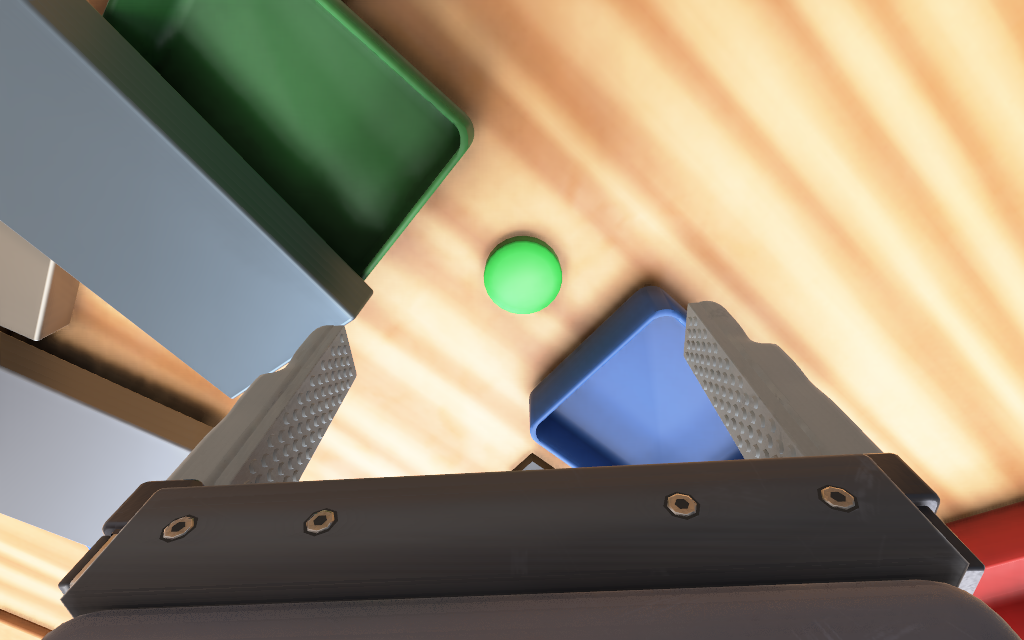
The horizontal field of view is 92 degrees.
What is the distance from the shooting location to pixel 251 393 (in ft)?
0.414

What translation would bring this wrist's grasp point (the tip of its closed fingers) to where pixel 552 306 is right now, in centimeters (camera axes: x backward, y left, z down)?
(-10.2, -2.1, -1.4)

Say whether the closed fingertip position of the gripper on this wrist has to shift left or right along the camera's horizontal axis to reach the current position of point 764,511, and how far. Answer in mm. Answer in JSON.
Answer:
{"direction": "right", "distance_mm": 32}

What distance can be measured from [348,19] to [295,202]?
9.2 cm

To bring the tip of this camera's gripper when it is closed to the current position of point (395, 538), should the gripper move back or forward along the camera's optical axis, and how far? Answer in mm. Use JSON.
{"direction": "back", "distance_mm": 98}

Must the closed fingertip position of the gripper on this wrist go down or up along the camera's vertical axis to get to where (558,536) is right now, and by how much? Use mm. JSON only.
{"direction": "down", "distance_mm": 22}

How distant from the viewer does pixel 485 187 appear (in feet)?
0.783

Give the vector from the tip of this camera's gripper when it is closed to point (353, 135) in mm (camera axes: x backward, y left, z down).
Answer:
(-63, 74, -91)

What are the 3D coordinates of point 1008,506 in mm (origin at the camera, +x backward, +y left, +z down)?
(-319, -321, 121)

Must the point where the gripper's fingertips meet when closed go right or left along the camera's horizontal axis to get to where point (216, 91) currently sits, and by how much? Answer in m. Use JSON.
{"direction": "left", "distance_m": 0.132}

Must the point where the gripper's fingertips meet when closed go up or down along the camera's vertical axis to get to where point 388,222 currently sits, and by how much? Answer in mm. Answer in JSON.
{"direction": "up", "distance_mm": 55}

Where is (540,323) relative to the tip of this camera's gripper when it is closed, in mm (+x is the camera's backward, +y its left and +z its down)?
(-106, -14, -5)

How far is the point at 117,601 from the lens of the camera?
6.2cm

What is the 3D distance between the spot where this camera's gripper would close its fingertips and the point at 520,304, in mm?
90

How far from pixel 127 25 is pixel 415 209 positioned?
0.127 meters

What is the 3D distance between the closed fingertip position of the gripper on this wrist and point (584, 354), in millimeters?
102

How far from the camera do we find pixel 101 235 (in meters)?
0.199

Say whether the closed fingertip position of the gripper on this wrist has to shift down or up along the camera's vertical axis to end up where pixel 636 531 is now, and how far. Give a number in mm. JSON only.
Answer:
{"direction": "down", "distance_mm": 21}

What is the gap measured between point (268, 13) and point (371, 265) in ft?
0.366

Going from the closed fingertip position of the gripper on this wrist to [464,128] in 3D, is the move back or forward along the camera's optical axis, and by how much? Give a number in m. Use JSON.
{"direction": "forward", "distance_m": 0.031}
